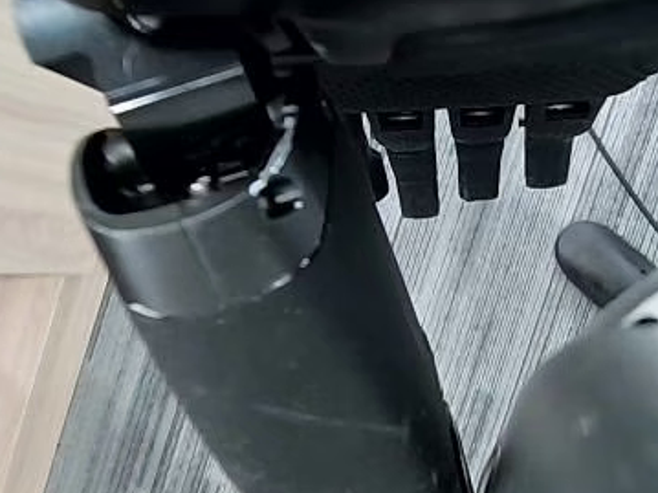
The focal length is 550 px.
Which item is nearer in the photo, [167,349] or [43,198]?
[167,349]

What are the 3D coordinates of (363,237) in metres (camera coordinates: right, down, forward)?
(0.004, -0.001, 0.066)

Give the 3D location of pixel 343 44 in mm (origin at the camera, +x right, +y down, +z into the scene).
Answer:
(2, -20, 57)

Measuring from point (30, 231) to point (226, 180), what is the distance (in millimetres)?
608

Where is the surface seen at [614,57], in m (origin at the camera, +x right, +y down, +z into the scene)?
(0.032, -0.021, 0.058)

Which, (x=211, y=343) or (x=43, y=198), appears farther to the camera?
(x=43, y=198)

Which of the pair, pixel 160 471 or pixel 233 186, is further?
pixel 160 471

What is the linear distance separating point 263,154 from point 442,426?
0.161ft

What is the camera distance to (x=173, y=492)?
67.8 centimetres

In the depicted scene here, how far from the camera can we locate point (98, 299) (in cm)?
71.7

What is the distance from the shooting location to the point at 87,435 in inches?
28.49

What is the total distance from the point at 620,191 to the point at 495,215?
4.90 inches

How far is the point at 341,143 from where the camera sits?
2.45 inches

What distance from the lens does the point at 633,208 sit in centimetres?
51.1

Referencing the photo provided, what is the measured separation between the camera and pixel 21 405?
68.1cm

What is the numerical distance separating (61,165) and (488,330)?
0.46 metres

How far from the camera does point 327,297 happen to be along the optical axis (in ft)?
0.21

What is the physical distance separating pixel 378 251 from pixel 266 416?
2.5 cm

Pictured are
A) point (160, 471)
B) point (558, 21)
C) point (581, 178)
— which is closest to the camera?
point (558, 21)

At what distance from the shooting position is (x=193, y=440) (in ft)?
2.20

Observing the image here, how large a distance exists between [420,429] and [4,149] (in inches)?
22.28

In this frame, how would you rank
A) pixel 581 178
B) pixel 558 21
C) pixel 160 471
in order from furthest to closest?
pixel 160 471 → pixel 581 178 → pixel 558 21

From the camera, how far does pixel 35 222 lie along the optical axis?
1.971 ft
